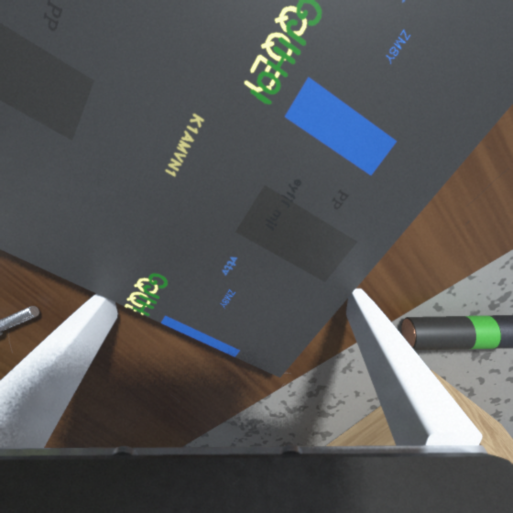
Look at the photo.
Relative to where the hand is now, is the bolt left or right?
left
how to center the jaws on the battery? left or right, up or down, how much
Use centimeters.
9.5 centimeters to the right and 1.1 centimeters down
Test item: indicate whether pixel (x=26, y=337) is located left or right of the gripper.
left
Tell me whether pixel (x=422, y=253) is left or right of the end effector.
right
Sideways adjustment for the book, in centimeters?
0.4 centimeters to the right
Pixel (x=290, y=435), left of the hand or right of it?
right
